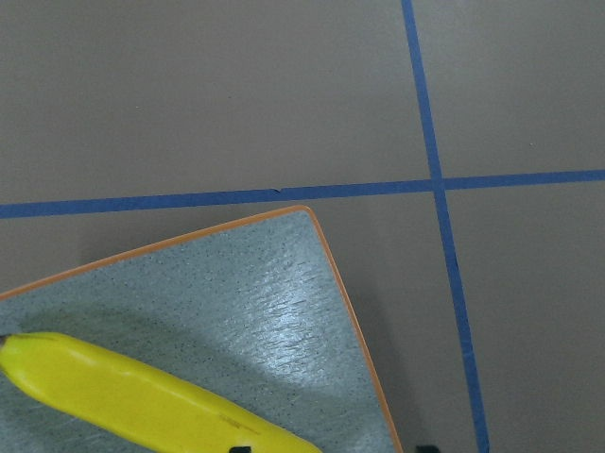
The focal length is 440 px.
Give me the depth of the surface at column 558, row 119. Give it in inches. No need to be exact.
16
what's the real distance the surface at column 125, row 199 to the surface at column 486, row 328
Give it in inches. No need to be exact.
12
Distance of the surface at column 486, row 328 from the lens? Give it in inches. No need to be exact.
14
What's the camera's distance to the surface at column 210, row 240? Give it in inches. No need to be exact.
11
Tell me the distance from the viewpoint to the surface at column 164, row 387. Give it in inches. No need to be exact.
9
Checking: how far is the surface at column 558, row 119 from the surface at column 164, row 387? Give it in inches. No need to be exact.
16
